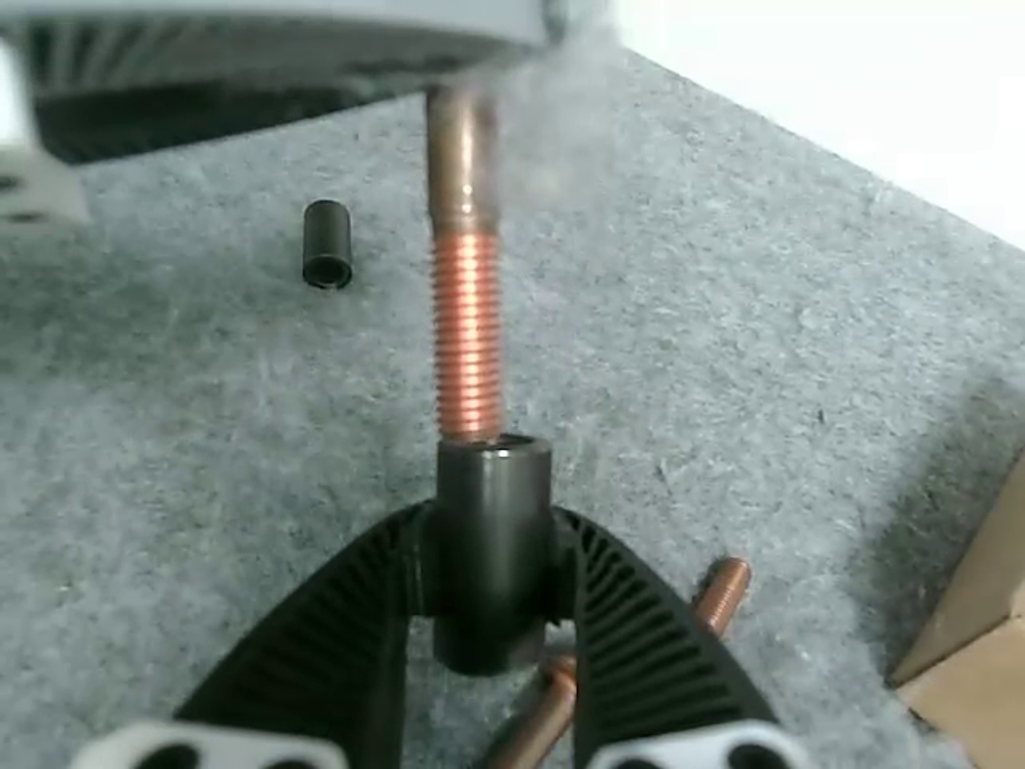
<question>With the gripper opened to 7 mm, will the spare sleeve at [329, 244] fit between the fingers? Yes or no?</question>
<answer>No</answer>
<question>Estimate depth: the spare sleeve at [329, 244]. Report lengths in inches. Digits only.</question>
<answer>10.4</answer>
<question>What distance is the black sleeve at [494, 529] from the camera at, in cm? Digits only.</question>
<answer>11.3</answer>
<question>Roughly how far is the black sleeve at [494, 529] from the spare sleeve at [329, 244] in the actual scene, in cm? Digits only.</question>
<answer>18.1</answer>
